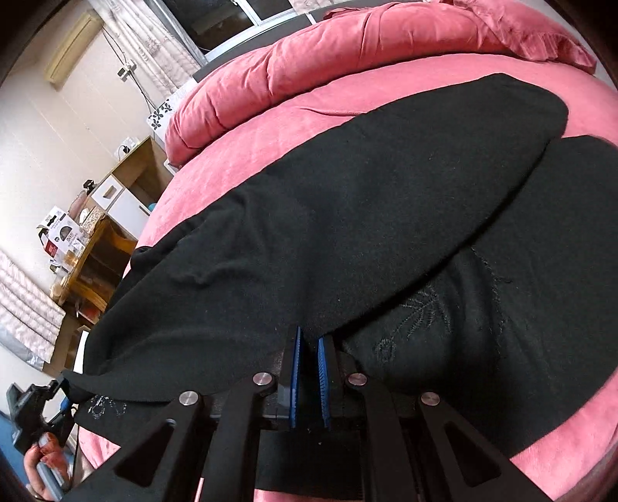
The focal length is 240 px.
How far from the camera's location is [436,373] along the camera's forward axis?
84mm

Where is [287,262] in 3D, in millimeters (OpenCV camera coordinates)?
(-12, -4, 147)

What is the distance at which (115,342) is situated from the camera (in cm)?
17.2

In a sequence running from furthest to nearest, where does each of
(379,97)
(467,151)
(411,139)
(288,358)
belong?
(379,97)
(411,139)
(467,151)
(288,358)

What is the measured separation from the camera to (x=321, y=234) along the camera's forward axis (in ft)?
0.486

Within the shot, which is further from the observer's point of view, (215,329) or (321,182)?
(321,182)

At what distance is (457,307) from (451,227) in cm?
4.4

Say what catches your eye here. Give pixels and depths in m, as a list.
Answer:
- pink bed (247, 162): 0.329 m

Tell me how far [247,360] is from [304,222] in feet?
0.316

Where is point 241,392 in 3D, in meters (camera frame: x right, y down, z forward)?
(-0.023, 0.042, 0.072)

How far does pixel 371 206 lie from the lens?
14.2 cm

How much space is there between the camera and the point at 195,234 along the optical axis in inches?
8.13

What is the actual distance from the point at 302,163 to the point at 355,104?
7.15 inches

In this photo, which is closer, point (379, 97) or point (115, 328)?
point (115, 328)

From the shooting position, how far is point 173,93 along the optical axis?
122.4 centimetres

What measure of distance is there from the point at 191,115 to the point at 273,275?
649 mm

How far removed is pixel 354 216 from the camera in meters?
0.144

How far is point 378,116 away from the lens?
0.687 ft
